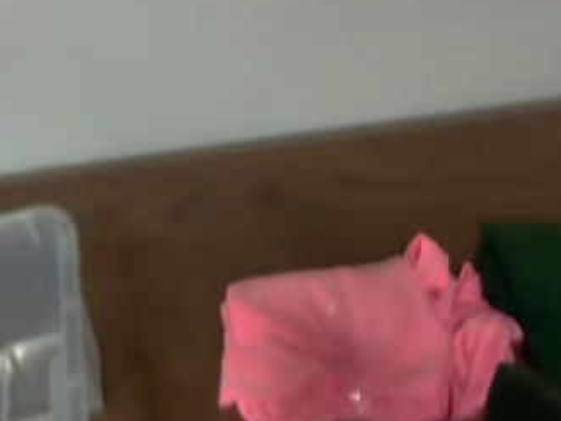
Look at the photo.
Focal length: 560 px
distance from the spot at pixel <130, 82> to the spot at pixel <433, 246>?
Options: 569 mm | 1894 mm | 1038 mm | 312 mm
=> 312 mm
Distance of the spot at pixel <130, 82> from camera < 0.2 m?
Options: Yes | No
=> No
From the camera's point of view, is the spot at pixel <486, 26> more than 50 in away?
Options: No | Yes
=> No
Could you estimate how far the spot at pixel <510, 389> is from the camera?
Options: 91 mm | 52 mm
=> 91 mm
